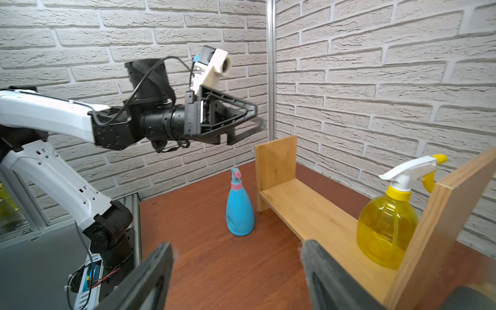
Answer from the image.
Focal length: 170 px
If an object at the centre and the yellow spray bottle near column 388, row 220 were listed from right to left, would the yellow spray bottle near column 388, row 220 be listed before or after the centre object?
A: before
B: after
=> A
Which way should a wrist camera swing, right or left, to re-center its view from the yellow spray bottle near column 388, row 220 to the light-blue bottle near column 240, row 217?
A: right
B: left
=> B
Dragging both straight at the camera, does the light-blue bottle near column 240, row 217 reach it after the yellow spray bottle near column 388, row 220?
A: no
B: yes
=> B
